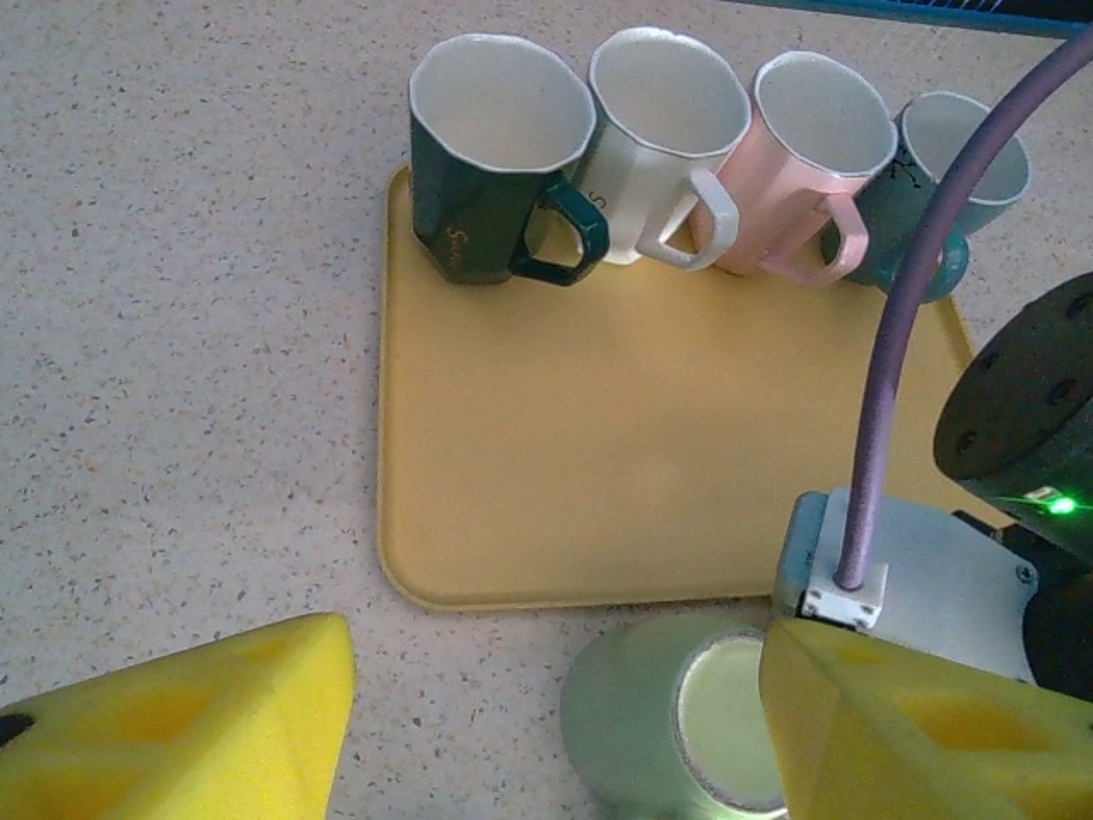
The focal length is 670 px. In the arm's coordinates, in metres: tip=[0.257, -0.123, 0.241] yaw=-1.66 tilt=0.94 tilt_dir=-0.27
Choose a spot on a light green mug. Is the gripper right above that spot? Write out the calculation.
Light green mug: at (709, 733)
Going straight down, the gripper lands at: (431, 701)
Offset right in the picture ≈ 0.084 m
Offset up in the picture ≈ -0.011 m
Picture right, in the arm's axes = (cos(yaw), sin(yaw)) = (cos(-1.66), sin(-1.66)) = (-0.089, -0.996)
Picture up, in the arm's axes = (-sin(yaw), cos(yaw)) = (0.996, -0.089)
Move = offset right × picture right + offset up × picture up = 0.084 × (-0.089, -0.996) + (-0.011) × (0.996, -0.089) = (-0.018, -0.083) m
New position = tip + move = (0.257, -0.123) + (-0.018, -0.083) = (0.239, -0.206) m
Distance to move = √((-0.018)² + (-0.083)²) = 0.085 m
Lined up (within 0.02 m)? 0.085 ≥ 0.02, so no
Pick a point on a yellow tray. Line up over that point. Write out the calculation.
Yellow tray: at (562, 427)
Going straight down, the gripper lands at: (431, 701)
Offset right in the picture ≈ 0.059 m
Offset up in the picture ≈ 0.138 m
Picture right, in the arm's axes = (cos(yaw), sin(yaw)) = (cos(-1.66), sin(-1.66)) = (-0.089, -0.996)
Picture up, in the arm's axes = (-sin(yaw), cos(yaw)) = (0.996, -0.089)
Move = offset right × picture right + offset up × picture up = 0.059 × (-0.089, -0.996) + 0.138 × (0.996, -0.089) = (0.132, -0.071) m
New position = tip + move = (0.257, -0.123) + (0.132, -0.071) = (0.389, -0.194) m
Distance to move = √(0.132² + (-0.071)²) = 0.150 m
Lined up before the move (within 0.02 m)? 0.150 ≥ 0.02, so no
